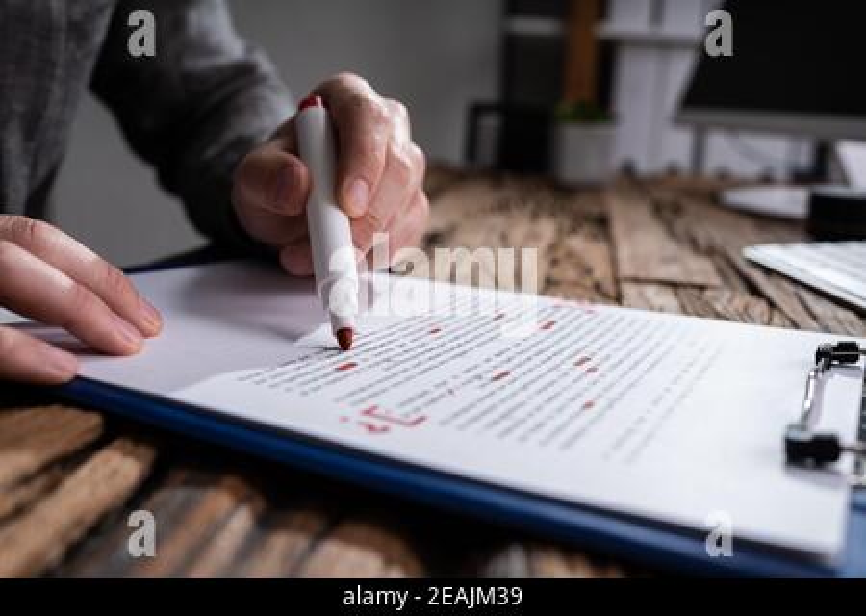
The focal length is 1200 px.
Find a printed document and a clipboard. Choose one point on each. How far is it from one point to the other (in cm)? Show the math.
Printed document: pixel (512, 391), depth ≈ 42.4 cm
Clipboard: pixel (478, 493), depth ≈ 36.4 cm
Gap across the image ≈ 3.0 cm
Depth gap = 42.4 - 36.4 = 6.0 cm
Distance = sqrt(gap across the image^2 + depth gap^2) = sqrt(3.0^2 + 6.0^2) = 6.7 cm
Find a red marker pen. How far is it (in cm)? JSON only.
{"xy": [328, 222], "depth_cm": 52.3}
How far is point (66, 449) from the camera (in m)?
0.397
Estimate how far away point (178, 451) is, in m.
0.398
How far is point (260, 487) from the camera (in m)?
0.380
